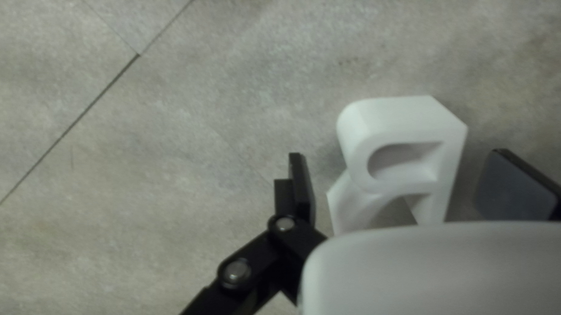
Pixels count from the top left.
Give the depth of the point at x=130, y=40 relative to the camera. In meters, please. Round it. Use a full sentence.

Looking through the camera, the point at x=130, y=40 is about 0.15 m away.

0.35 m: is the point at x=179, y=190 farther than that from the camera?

No

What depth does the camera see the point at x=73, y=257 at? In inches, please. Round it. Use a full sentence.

The distance between the lens and the point at x=73, y=257 is 9 in.

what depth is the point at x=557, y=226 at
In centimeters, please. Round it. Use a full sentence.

The point at x=557, y=226 sits 8 cm from the camera.

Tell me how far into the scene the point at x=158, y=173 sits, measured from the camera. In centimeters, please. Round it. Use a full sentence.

In this image, the depth of the point at x=158, y=173 is roughly 19 cm.

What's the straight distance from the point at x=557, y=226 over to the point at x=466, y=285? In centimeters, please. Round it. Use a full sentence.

A straight line from the point at x=557, y=226 to the point at x=466, y=285 would be 4 cm long.

